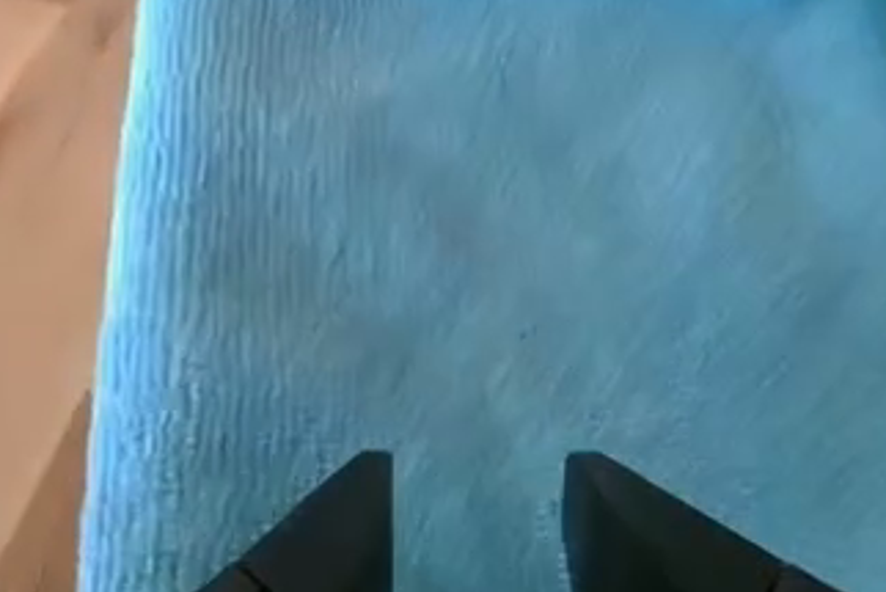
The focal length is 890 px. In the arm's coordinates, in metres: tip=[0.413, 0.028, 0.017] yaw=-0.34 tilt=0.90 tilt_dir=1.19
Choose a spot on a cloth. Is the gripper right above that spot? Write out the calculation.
Cloth: at (474, 560)
Where the gripper would land: (472, 559)
Gap right in the picture ≈ 0.000 m
Gap up in the picture ≈ 0.000 m
Picture right, in the arm's axes = (cos(yaw), sin(yaw)) = (cos(-0.34), sin(-0.34)) = (0.943, -0.333)
Picture up, in the arm's axes = (-sin(yaw), cos(yaw)) = (0.333, 0.943)
Move = gap right × picture right + gap up × picture up = 0.000 × (0.943, -0.333) + 0.000 × (0.333, 0.943) = (0.000, 0.000) m
Target = tip + move = (0.413, 0.028) + (0.000, 0.000) = (0.413, 0.028) m
Length of the move = √(0.000² + 0.000²) = 0.000 m
Lined up (within 0.02 m)? 0.000 < 0.02, so yes
